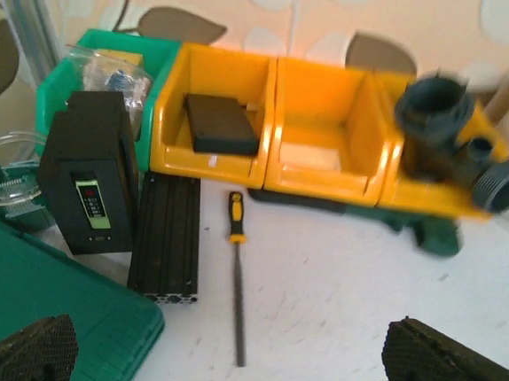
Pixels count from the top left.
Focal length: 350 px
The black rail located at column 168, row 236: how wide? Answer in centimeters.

5.7 centimeters

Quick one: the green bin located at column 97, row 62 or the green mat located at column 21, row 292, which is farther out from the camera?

the green bin

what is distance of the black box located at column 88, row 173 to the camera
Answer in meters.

0.245 meters

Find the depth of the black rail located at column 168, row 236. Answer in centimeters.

32.5 centimeters

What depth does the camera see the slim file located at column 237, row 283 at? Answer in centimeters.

31.8 centimeters

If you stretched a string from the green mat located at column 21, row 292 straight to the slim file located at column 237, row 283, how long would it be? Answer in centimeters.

17.3 centimeters

